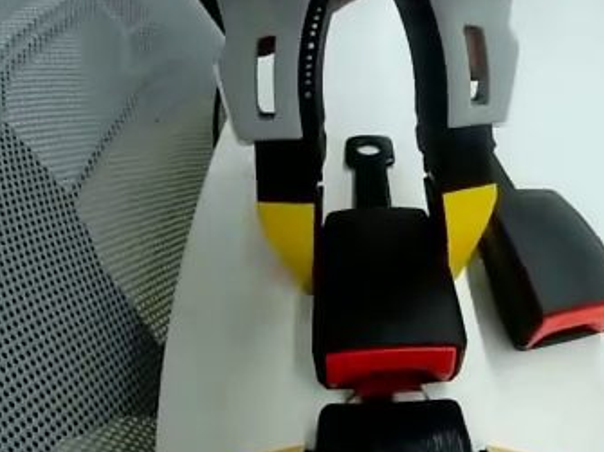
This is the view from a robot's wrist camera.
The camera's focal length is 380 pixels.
> Estimate the distance from the camera to the surface at (237, 13).
Somewhere near 0.105 m.
> How far from the camera would you say the surface at (563, 114) is?
Its depth is about 0.248 m.
> What distance is the surface at (457, 44) from the camera at?
The depth is 0.105 m.
> checking depth order, the surface at (377, 38) or the surface at (381, 379) nearer the camera?
The surface at (381, 379).
> Ranking the surface at (530, 92) and the surface at (583, 443) by distance from the camera, which comes out farther?
The surface at (530, 92) is farther.
> If you stretched a string from the surface at (381, 379) straight to the surface at (457, 44), how long would it be?
They're about 0.115 m apart.
